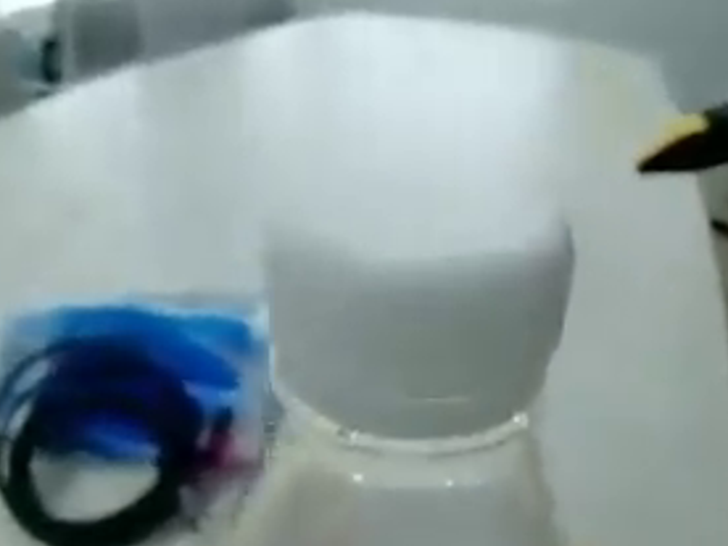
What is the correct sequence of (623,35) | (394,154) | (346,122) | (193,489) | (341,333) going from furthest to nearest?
(623,35) > (346,122) > (394,154) > (193,489) > (341,333)

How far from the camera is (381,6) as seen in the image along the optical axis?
95.45 inches

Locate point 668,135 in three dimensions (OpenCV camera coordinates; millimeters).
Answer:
(166, -79, 270)

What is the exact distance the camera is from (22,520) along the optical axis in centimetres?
20.0

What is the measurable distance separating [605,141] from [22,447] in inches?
28.87

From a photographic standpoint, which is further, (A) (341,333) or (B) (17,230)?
(B) (17,230)

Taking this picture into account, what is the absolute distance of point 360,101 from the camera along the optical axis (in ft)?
2.714

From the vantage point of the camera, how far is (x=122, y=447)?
248mm

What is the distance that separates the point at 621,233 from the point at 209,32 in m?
1.447

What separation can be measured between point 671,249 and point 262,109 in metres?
0.590

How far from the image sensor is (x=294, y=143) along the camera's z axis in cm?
66.4

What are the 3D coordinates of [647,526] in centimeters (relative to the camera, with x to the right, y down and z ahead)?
(13.7, 11.9, 22.5)

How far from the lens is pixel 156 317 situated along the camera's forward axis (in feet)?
0.918

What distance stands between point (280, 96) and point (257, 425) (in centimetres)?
71.7

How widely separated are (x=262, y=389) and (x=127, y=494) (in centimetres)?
8.6

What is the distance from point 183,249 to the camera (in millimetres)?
449

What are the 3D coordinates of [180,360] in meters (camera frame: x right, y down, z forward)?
(-0.093, 0.043, 0.271)

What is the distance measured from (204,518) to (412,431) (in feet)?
0.671

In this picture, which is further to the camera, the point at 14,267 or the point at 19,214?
the point at 19,214

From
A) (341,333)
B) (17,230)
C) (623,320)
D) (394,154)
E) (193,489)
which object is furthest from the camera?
(394,154)

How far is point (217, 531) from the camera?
0.225m

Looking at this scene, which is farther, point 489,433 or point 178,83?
point 178,83

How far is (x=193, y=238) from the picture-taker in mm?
466
